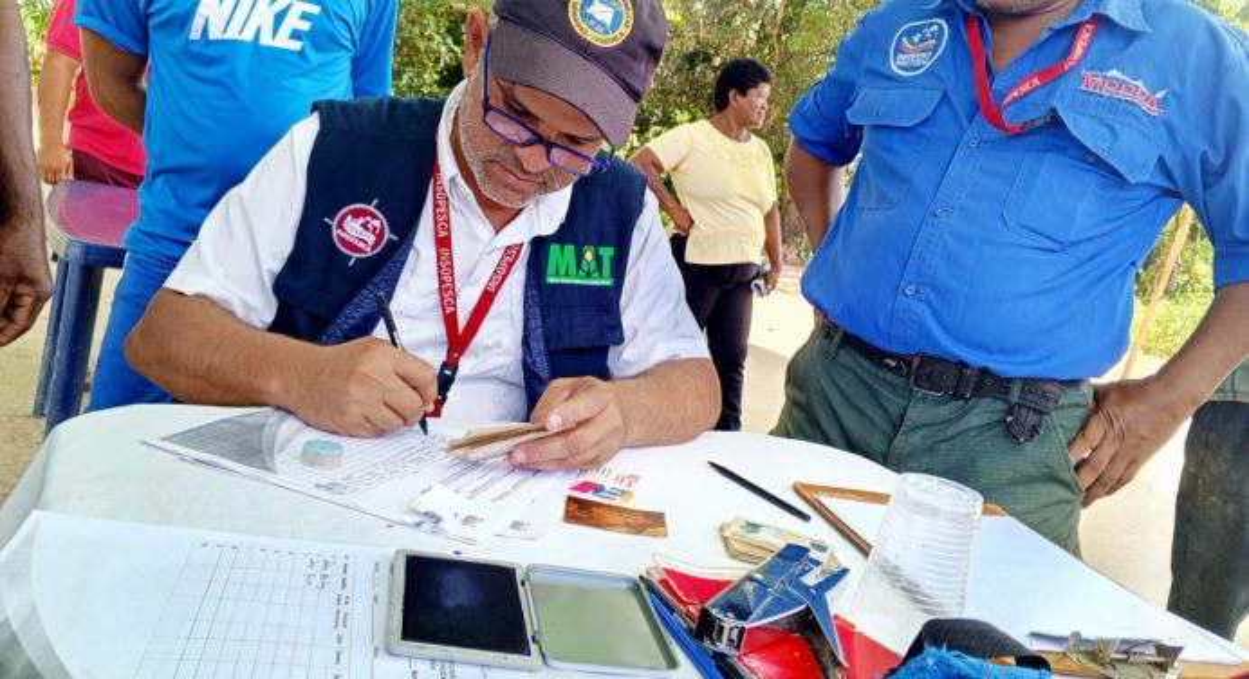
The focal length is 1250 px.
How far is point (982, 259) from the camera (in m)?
1.29
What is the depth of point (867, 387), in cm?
137.7
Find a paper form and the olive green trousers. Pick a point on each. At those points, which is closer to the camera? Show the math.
Paper form: at (379, 475), depth ≈ 93.7 cm
Olive green trousers: at (935, 432), depth ≈ 131.5 cm
Comparison: 93.7 < 131.5
Answer: paper form
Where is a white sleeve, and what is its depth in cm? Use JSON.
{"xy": [251, 233], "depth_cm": 113.7}
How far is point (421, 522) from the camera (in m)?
0.87
